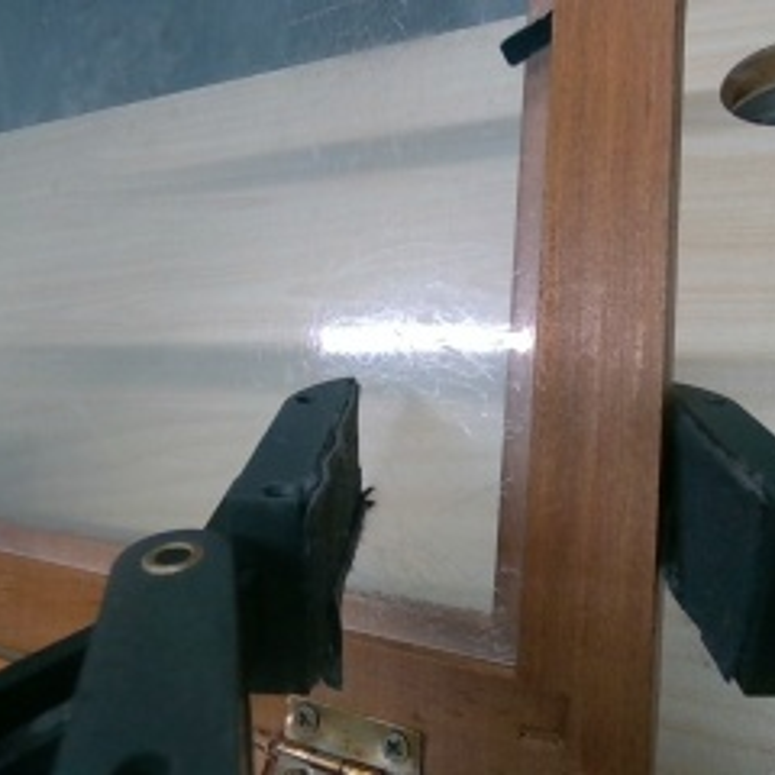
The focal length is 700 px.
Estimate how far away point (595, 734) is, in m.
0.08
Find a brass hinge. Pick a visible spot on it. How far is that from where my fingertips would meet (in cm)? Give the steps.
Where the fingertips would meet: at (500, 428), depth ≈ 11.2 cm
Brass hinge: at (334, 741), depth ≈ 8.8 cm
Ahead = object depth - fingertip depth = 8.8 - 11.2 = -2.4 cm
Right of the fingertips ≈ -2.3 cm
Down from the fingertips ≈ 3.8 cm
Distance = √(ahead² + right² + down²) = √((-2.4)² + (-2.3)² + 3.8²) = 5.0 cm
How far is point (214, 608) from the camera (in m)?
0.06
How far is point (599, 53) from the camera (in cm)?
9.8
